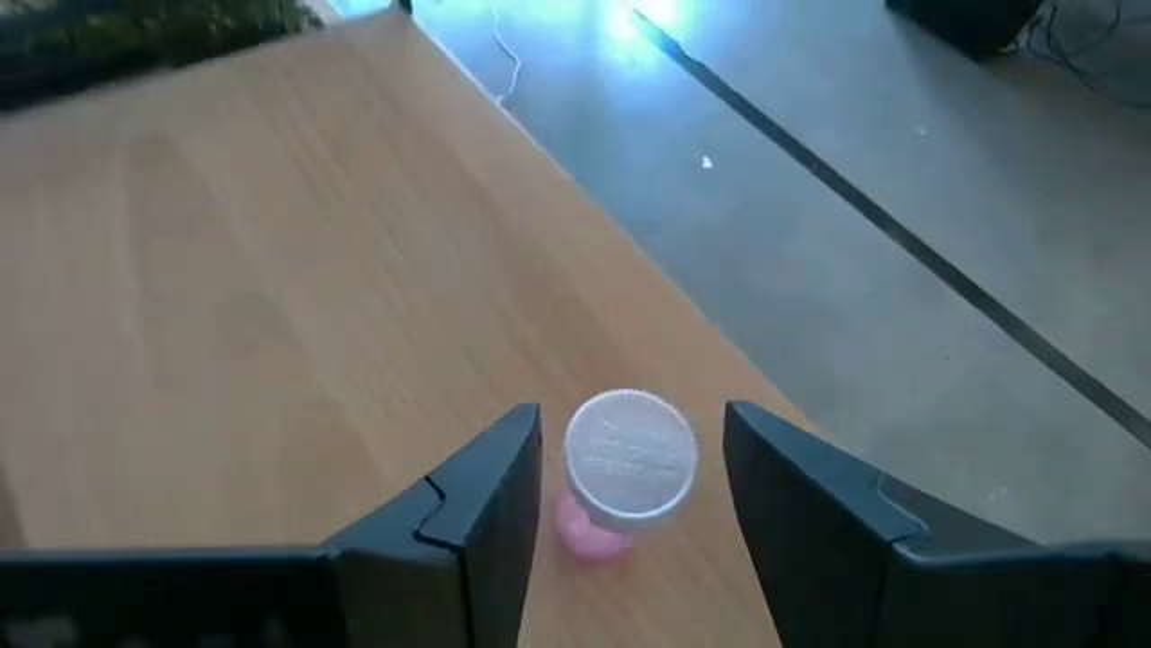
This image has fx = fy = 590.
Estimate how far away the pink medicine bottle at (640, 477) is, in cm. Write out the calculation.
True size ≈ 2.4 cm
Edges: (566, 470), (691, 482)
Apparent size = √((691 - 566)² + (482 - 470)²) = 126 px
Depth = focal length · true size / apparent size = 590 · 2.4 / 126 = 11.2 cm
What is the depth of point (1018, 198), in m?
1.705
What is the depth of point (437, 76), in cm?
25.4
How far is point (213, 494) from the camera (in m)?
0.159
